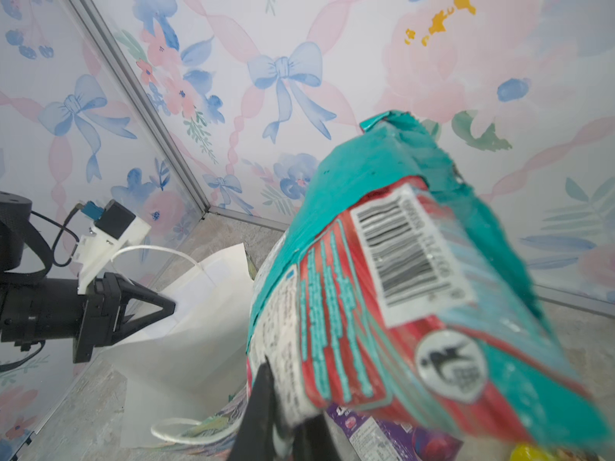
Of the two, the spot at column 164, row 86 and the spot at column 354, row 38, the farther is the spot at column 164, row 86.
From where the picture was taken, the spot at column 192, row 70 is about 51 cm away.
The depth at the spot at column 26, row 103 is 43 cm.
The depth of the spot at column 134, row 191 is 65 cm.
